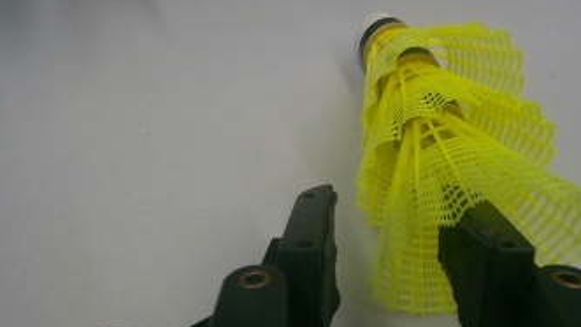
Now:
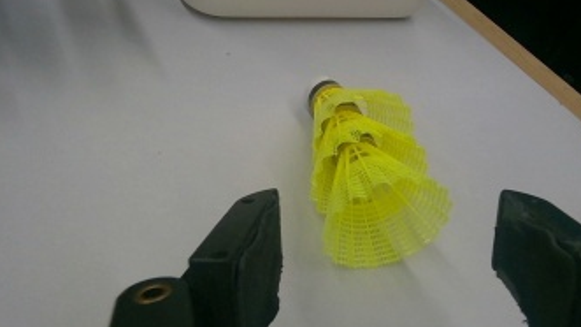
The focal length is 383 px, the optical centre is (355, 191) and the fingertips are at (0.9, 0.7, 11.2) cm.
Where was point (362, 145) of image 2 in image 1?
[442, 117]
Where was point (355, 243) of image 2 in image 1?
[424, 274]
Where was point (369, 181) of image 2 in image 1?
[453, 180]
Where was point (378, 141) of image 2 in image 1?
[467, 110]
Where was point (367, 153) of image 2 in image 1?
[451, 132]
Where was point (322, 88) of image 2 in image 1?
[378, 30]
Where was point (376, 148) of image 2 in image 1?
[465, 123]
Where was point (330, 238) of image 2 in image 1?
[387, 266]
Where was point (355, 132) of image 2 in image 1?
[430, 97]
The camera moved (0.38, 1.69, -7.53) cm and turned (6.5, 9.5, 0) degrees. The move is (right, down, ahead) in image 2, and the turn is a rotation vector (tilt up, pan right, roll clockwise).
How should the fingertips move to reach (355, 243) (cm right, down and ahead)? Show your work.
Same point in image 1: (424, 274)
Lens distortion: small
Without the rotation = (424, 274) rotated by (-6.5, -9.5, 0) degrees = (361, 319)
Shift in y = 319 − 243 = 76 px
Pixels from centre = 319 − 191 = 128 px
Depth = (focal length × move down − pixels from centre × move ahead) ÷ shift = (383 × 1.69 − 128 × (-7.53)) ÷ 76 = (647.27 − (-963.84)) ÷ 76 = 1611.11 ÷ 76 = 21.2 cm
Right of the camera = (x − centre x) × depth ÷ focal length = (355 − 355) × 21.2 ÷ 383 = 0.0 cm
Down from the camera = (y − centre y) × depth ÷ focal length = (243 − 191) × 21.2 ÷ 383 = 2.9 cm
From the fingertips = (right, down, depth) − fingertips = (0.0, 2.9, 21.2) − (0.9, 0.7, 11.2) = (-0.9, 2.2, 10.0) cm
If I closed now, would that point be between the fingertips? no
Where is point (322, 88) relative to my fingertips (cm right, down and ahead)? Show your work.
Same point in image 1: (378, 30)
Lens distortion: small
Without the rotation = (378, 30) rotated by (-6.5, -9.5, 0) degrees = (315, 79)
Shift in y = 79 − 88 = -9 px, too small to triangulate
Estimated depth ≈ 25.1 cm
Right of the camera = (x − centre x) × depth ÷ focal length = (322 − 355) × 25.1 ÷ 383 = -2.2 cm
Down from the camera = (y − centre y) × depth ÷ focal length = (88 − 191) × 25.1 ÷ 383 = -6.8 cm
From the fingertips = (right, down, depth) − fingertips = (-2.2, -6.8, 25.1) − (0.9, 0.7, 11.2) = (-3.1, -7.5, 13.9) cm
If I closed now, would that point be between the fingertips? no
